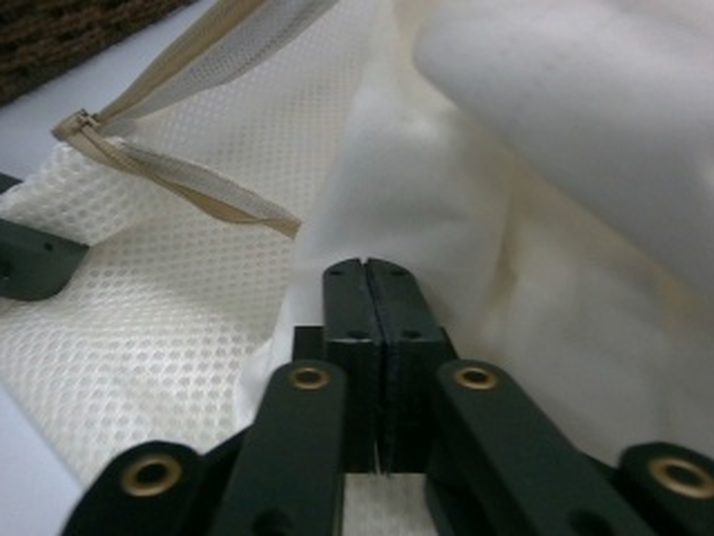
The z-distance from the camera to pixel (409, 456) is 0.08 metres.
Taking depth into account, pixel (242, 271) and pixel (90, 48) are 0.15 metres apart.
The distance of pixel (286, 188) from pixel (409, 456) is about 0.12 metres.
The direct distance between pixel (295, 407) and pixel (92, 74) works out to 0.22 metres.
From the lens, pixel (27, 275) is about 0.12 metres away.
